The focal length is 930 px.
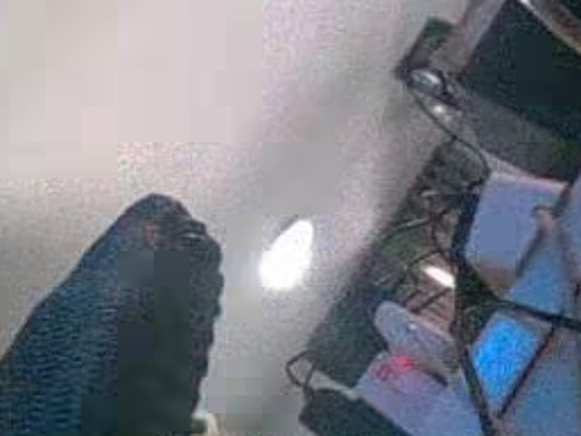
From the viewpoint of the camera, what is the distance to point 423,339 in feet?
2.053

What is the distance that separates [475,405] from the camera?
0.582 metres

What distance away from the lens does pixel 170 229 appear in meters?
0.093

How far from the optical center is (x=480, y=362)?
23.53 inches

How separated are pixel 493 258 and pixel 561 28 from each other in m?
0.154

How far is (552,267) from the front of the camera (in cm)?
59.0

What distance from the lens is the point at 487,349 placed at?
1.962 ft

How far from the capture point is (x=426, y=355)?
2.065 feet

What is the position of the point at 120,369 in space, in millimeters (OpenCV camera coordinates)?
(-13, 12, 74)

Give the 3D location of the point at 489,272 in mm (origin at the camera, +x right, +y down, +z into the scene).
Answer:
(132, 37, 599)

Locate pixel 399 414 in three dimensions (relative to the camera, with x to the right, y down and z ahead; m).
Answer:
(0.077, 0.140, 0.647)

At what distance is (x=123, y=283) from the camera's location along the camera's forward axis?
81 mm

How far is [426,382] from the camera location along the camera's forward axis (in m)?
0.639
